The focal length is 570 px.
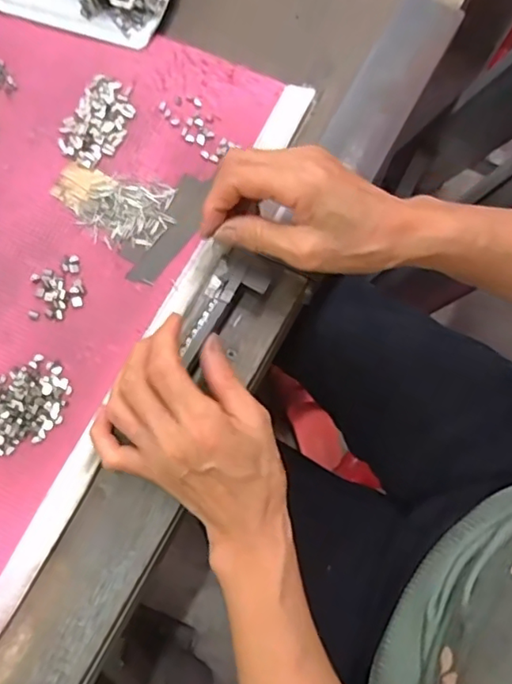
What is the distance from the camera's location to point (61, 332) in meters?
0.387

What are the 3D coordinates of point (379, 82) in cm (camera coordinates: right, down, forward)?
(9.0, -19.3, 46.1)

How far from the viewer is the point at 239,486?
0.324 meters

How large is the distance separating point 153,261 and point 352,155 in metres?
0.168

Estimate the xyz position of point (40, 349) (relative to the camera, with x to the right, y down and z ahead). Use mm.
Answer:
(-149, 5, 383)

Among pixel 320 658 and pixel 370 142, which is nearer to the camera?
pixel 320 658

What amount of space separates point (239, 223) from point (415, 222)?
0.339 ft

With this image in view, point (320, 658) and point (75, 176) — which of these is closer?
point (320, 658)

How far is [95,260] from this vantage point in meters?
0.404

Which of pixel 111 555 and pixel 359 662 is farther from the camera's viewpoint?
pixel 359 662

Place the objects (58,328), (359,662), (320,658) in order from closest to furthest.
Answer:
(320,658)
(58,328)
(359,662)

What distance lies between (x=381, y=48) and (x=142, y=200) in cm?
21.6

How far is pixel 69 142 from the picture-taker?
16.89 inches

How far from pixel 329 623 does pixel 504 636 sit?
0.260m

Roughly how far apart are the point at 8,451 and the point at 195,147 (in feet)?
0.838

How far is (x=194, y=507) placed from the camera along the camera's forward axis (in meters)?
0.342

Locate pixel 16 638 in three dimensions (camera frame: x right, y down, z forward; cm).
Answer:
(-15.3, 18.9, 33.9)

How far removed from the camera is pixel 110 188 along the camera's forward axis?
1.382ft

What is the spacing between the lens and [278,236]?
14.01 inches

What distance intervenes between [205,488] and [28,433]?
0.426 feet

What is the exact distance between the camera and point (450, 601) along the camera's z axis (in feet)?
1.318

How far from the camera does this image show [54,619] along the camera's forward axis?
34.3 centimetres

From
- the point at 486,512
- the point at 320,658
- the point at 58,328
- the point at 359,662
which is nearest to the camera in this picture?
the point at 320,658
